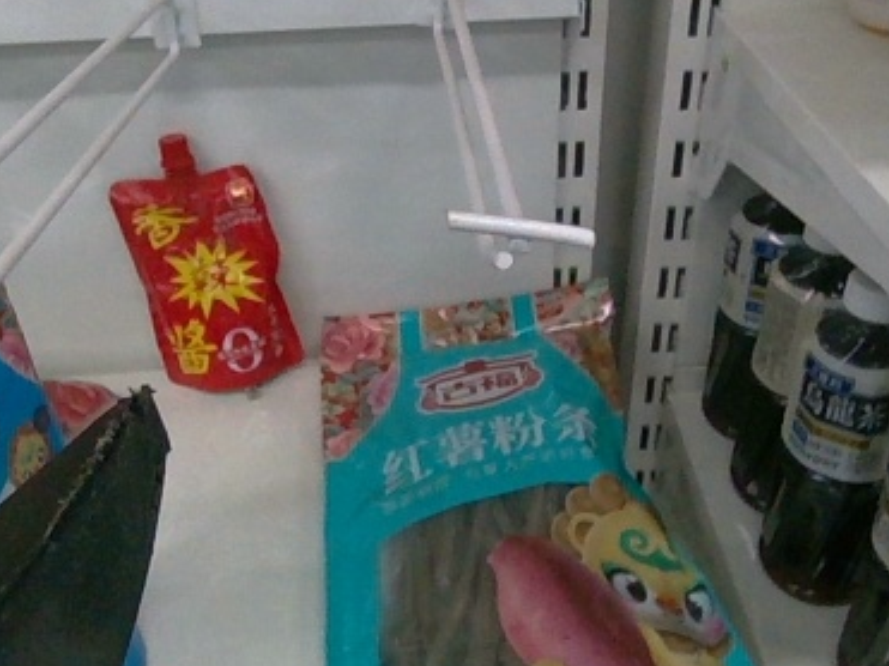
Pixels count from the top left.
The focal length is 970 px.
1. Homework: in the wrist camera image, how far above or below the gripper axis is the teal snack bag at <523, 626>? I need it in millimeters.
Down by 306 mm.
2. Camera distance of the teal snack bag at <523, 626>? I need it in millimeters.
About 435 mm.
